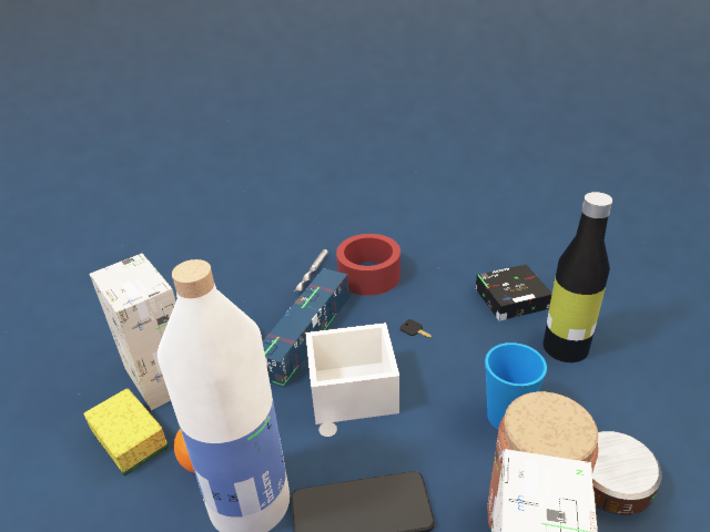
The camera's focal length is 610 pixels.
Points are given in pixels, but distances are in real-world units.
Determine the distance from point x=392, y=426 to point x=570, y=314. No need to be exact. roughly 261mm
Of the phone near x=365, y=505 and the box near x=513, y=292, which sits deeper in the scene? the box
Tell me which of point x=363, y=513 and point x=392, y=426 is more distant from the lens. point x=392, y=426
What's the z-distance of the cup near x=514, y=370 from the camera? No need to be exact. roughly 727mm
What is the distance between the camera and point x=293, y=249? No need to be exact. roughly 1045mm
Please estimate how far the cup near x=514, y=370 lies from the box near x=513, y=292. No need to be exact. roughly 183mm
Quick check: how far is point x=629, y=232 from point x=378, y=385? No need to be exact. roughly 584mm
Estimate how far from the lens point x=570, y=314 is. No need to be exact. roughly 760mm
